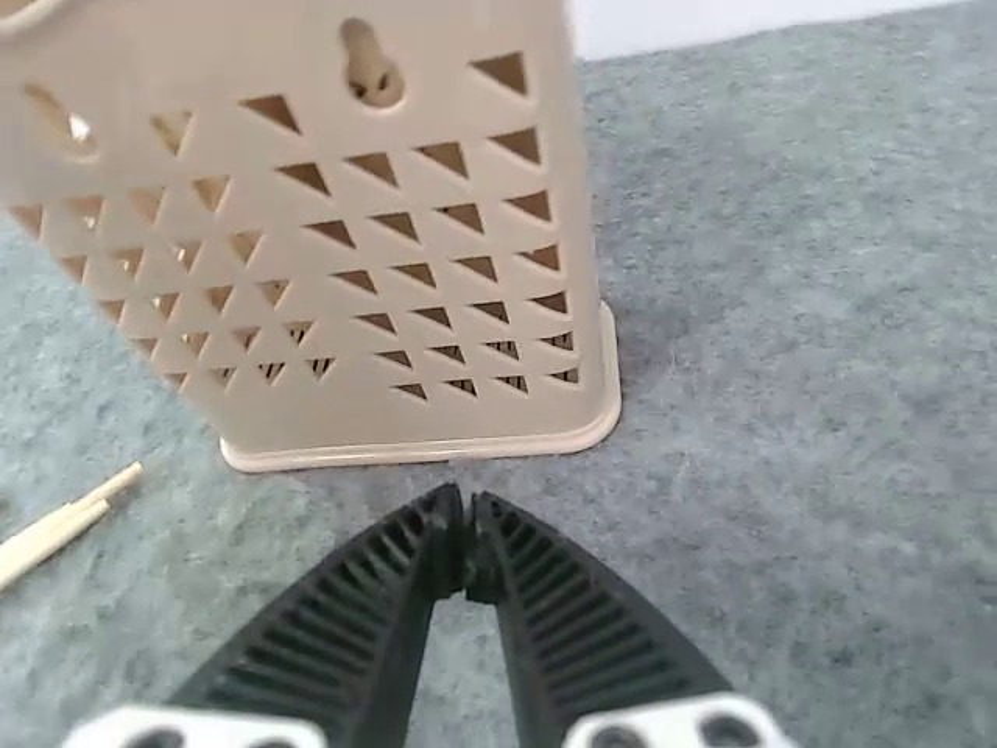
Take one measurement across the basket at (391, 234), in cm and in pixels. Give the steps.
Real size ≈ 13.5 cm
Edges: (35, 236), (592, 236)
Apparent size = 592 − 35 = 557 px
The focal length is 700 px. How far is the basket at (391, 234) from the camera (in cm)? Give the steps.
Distance = focal length × real size ÷ apparent size = 700 × 13.5 ÷ 557 = 17.0 cm
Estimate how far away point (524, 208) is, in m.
0.158
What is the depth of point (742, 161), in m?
0.306
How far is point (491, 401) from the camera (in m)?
0.212
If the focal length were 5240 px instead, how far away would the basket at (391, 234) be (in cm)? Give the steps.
Distance = focal length × real size ÷ apparent size = 5240 × 13.5 ÷ 557 = 127.0 cm
